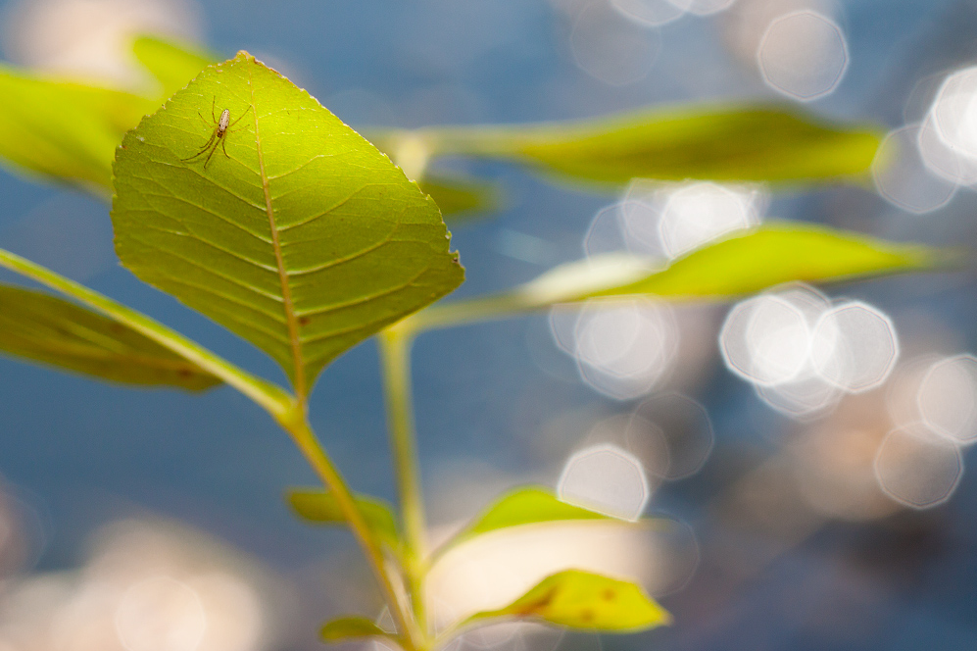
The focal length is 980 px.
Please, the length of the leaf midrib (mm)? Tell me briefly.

Probably 45 mm.

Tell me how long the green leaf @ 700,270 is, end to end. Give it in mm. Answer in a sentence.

It measures roughly 91 mm.

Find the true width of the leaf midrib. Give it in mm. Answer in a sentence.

It measures about 1 mm.

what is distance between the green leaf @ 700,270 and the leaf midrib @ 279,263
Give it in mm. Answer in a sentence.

It comes to 77 mm.

